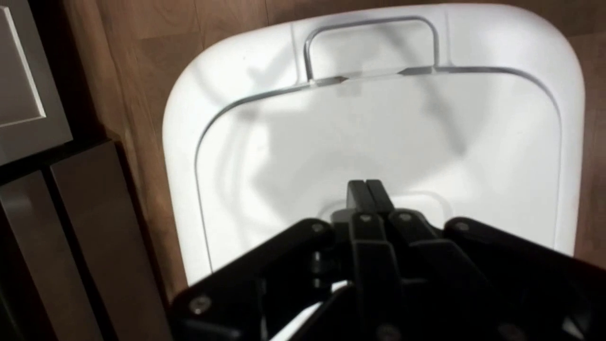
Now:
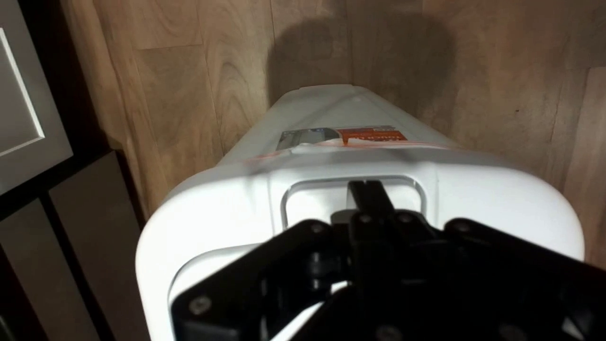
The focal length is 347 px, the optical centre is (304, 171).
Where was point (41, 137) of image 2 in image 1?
[43, 116]
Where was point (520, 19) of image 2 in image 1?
out of view
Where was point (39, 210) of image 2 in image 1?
[41, 182]
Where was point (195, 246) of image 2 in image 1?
[224, 93]
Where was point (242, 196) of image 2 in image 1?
[268, 38]
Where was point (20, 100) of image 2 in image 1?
[22, 77]
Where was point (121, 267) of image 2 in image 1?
[121, 258]
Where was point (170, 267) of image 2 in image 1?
[199, 121]
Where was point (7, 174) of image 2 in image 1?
[9, 145]
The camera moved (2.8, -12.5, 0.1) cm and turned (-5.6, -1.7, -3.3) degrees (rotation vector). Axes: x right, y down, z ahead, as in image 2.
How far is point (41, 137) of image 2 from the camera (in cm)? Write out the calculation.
Same point in image 1: (43, 116)
Lens distortion: small
With the camera's turn undone = (43, 116) rotated by (5.6, 1.7, 3.3) degrees = (58, 67)
Disparity in y = 67 - 137 = -70 px
Pixels from centre = 67 - 171 = -104 px
Depth = (focal length * move down - pixels from centre * move ahead) / disparity = (347 * (-12.5) - (-104) * 0.1) / (-70) = (-4337.5 - (-10.4)) / (-70) = -4327.1 / (-70) = 61.8 cm
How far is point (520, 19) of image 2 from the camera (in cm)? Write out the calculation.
Same point in image 1: out of view, so can't triangulate
Depth by eye: about 70.7 cm
